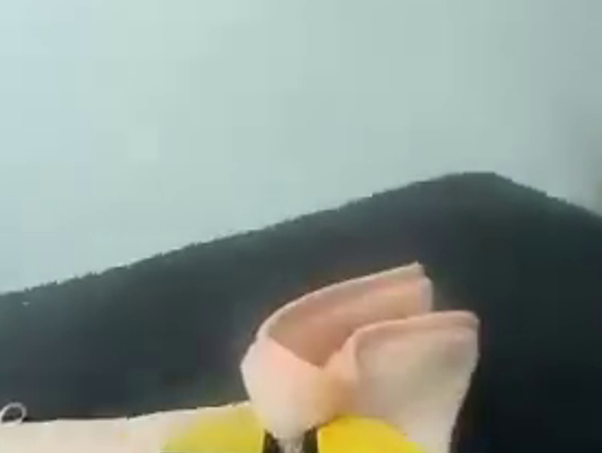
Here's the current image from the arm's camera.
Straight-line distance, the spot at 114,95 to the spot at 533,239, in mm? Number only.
537
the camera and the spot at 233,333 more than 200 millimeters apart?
Yes
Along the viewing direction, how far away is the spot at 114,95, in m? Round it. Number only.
0.58
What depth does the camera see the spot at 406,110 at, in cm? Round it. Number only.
60
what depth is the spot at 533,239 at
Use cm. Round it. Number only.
34
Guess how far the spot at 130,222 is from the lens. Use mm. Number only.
630
